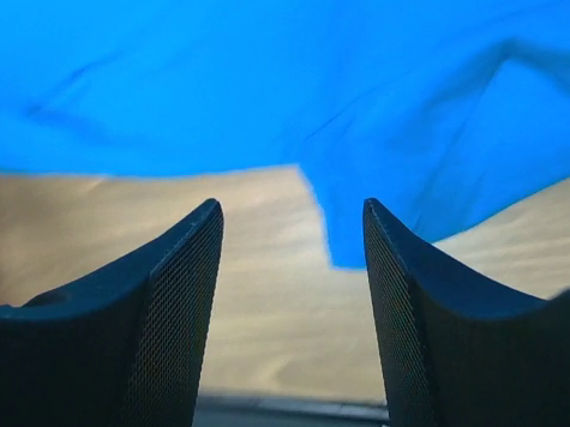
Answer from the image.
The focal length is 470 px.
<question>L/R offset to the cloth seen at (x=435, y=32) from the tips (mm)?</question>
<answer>72 millimetres to the right</answer>
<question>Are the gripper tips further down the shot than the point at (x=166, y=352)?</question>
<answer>no</answer>
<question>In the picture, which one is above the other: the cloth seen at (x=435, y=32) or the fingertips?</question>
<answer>the cloth seen at (x=435, y=32)</answer>
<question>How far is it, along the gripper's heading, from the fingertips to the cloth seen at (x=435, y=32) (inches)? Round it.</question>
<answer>approximately 5 inches</answer>
